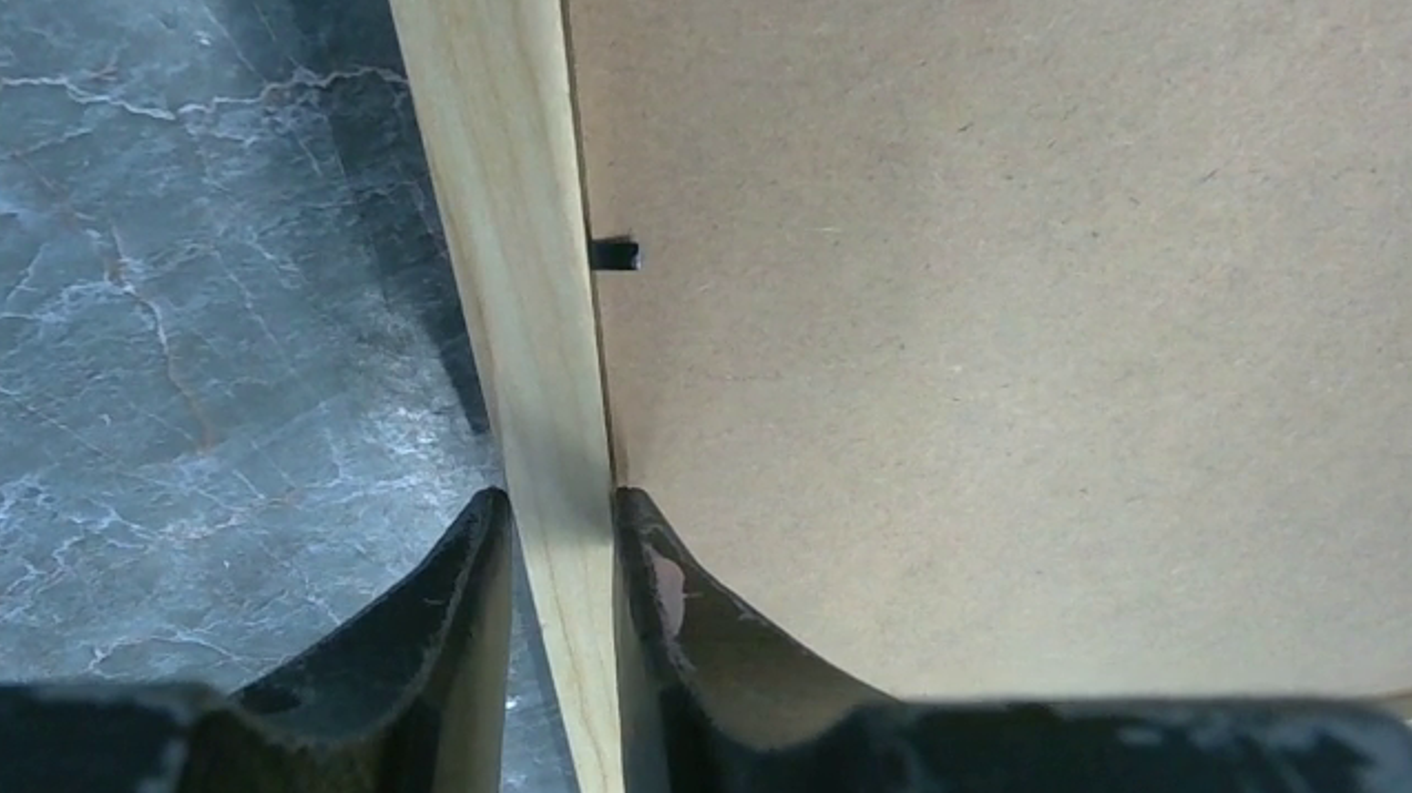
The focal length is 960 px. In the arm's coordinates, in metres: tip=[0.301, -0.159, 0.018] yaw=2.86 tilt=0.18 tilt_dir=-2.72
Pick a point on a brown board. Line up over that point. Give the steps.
Brown board: pixel (1036, 120)
Going straight down, the gripper lands at: (559, 508)
Offset right in the image ≈ 0.061 m
Offset up in the image ≈ 0.058 m
Image right, in the arm's axes = (cos(yaw), sin(yaw)) = (cos(2.86), sin(2.86)) = (-0.961, 0.278)
Image up, in the arm's axes = (-sin(yaw), cos(yaw)) = (-0.278, -0.961)
Move = offset right · image right + offset up · image up = 0.061 · (-0.961, 0.278) + 0.058 · (-0.278, -0.961) = (-0.075, -0.039) m
Target = tip + move = (0.301, -0.159) + (-0.075, -0.039) = (0.226, -0.198) m
Distance to move = √((-0.075)² + (-0.039)²) = 0.085 m
Lined up to begin with (within 0.02 m)? 0.085 ≥ 0.02, so no
